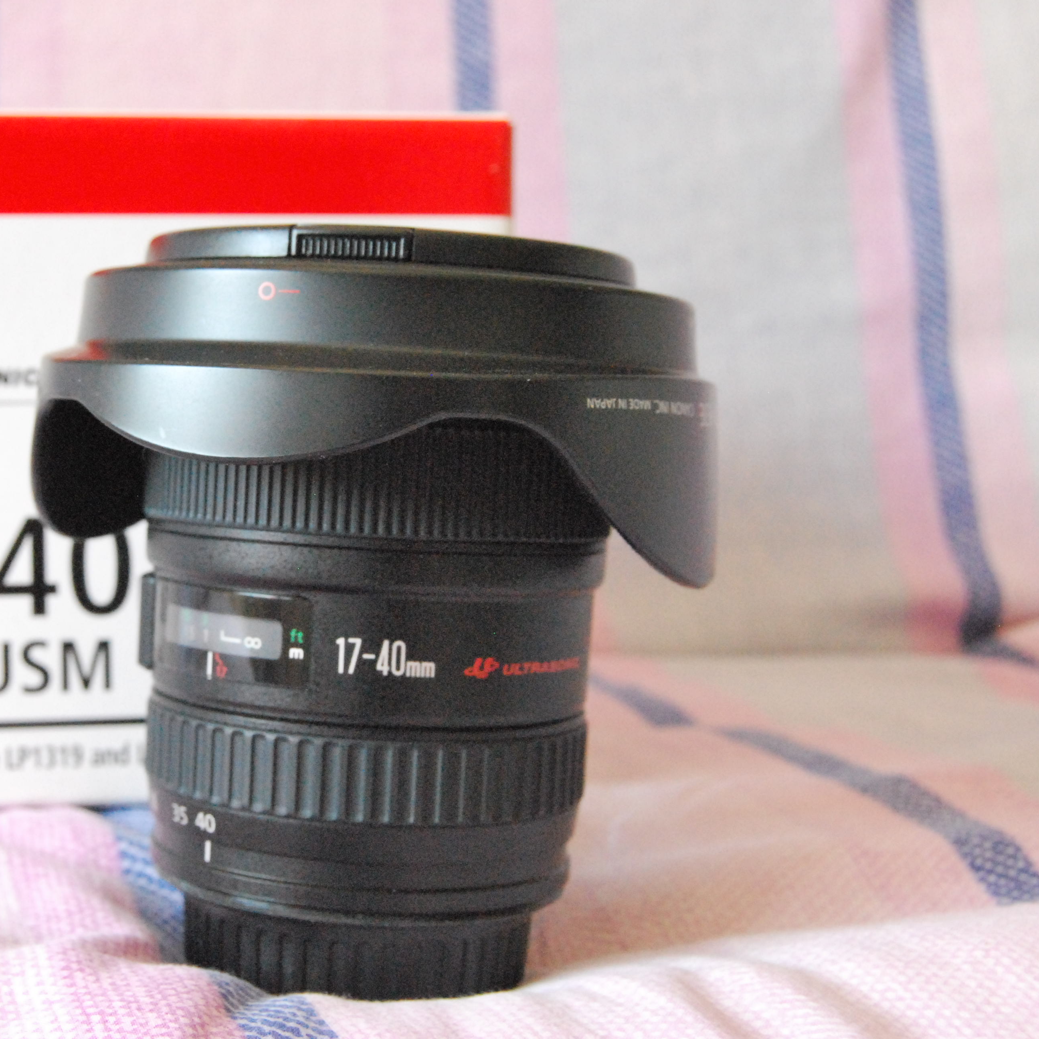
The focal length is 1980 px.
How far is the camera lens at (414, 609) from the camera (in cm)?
33.8
